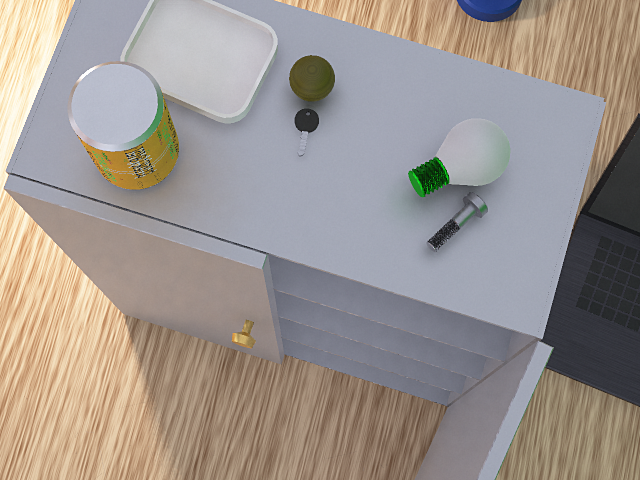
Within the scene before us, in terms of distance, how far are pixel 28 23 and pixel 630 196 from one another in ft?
3.013

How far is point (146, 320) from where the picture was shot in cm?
150.8

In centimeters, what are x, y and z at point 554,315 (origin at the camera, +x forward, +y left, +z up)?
(151.7, -32.9, -10.6)

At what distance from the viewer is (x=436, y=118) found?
0.945m

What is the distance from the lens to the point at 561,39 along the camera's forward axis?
1.632 meters

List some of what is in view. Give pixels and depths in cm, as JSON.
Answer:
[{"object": "key", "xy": [305, 126], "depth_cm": 93.8}, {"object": "bulb", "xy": [465, 158], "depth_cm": 88.4}]

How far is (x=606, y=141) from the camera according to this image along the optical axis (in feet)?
5.226

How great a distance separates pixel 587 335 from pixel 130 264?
2.325 ft

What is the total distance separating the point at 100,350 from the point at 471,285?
2.465 feet

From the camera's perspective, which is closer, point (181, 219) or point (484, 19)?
point (181, 219)

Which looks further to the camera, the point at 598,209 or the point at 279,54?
the point at 598,209

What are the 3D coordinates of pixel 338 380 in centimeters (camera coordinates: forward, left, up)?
(150.4, -2.6, -19.5)

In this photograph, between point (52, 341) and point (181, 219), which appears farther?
point (52, 341)

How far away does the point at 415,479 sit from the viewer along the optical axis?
145.5 centimetres

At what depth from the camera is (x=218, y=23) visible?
0.962 meters

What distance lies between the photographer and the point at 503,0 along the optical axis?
160.8 centimetres

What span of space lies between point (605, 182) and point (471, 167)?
66.3 cm

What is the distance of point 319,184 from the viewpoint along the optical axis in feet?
3.049
